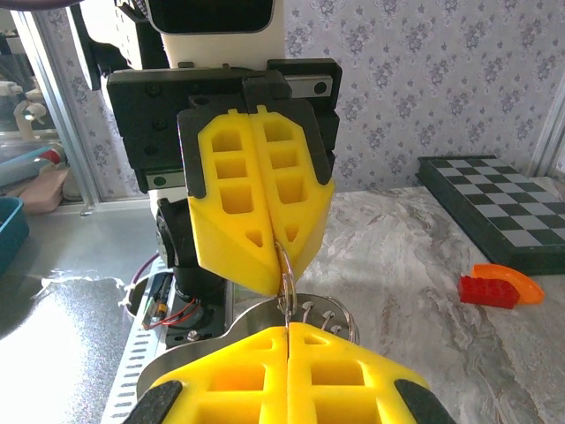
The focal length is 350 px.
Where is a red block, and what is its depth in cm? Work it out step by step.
Position in the image: (499, 293)
Endpoints: (487, 304), (490, 279)
Size in the image = √((490 - 487)² + (304 - 279)²) = 25 px
Actual size ≈ 3.5 cm
Distance = focal length × actual size / size in the image = 350 × 3.5 / 25 = 49.0 cm
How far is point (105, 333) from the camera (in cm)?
43.7
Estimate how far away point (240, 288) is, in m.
0.50
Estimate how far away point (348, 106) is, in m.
0.70
